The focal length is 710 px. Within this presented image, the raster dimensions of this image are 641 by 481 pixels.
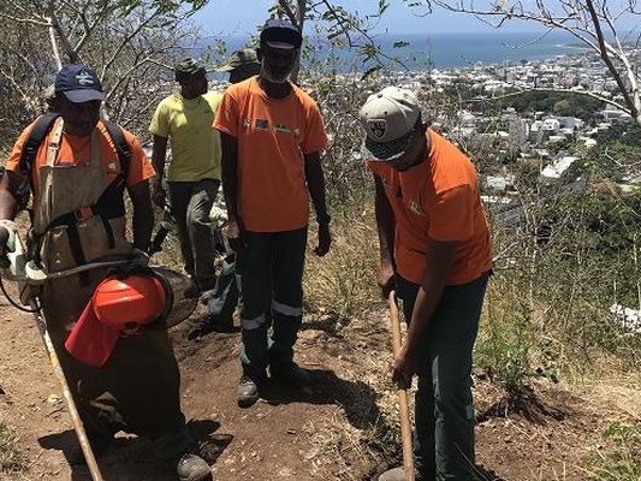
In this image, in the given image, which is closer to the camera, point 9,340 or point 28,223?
point 9,340

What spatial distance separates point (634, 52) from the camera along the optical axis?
5.46 m

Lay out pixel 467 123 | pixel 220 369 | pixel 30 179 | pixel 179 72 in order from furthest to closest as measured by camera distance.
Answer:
1. pixel 467 123
2. pixel 179 72
3. pixel 220 369
4. pixel 30 179

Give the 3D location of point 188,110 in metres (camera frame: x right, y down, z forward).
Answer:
(-0.98, -0.96, 5.25)

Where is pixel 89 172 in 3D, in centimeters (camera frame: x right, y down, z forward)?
(-104, -31, 320)

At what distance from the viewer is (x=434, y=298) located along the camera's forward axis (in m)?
2.63

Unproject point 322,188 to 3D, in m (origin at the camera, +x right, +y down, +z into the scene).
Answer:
(0.01, -0.28, 3.81)

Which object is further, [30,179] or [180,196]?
[180,196]

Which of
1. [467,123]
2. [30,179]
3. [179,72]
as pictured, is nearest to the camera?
[30,179]

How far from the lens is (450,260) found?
8.44 feet

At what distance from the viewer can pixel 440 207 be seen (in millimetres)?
2486

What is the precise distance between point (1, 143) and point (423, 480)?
7.97 metres

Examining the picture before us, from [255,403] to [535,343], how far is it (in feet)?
6.13

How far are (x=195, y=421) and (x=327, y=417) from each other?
29.1 inches

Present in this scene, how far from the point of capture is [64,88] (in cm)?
304

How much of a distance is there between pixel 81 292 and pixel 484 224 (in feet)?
6.16

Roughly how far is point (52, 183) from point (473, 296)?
6.17 feet

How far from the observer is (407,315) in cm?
315

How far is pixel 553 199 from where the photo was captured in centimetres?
593

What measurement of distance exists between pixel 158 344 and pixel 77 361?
40cm

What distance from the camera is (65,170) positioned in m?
3.13

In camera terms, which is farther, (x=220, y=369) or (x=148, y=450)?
(x=220, y=369)

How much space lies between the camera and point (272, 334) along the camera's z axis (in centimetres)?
397
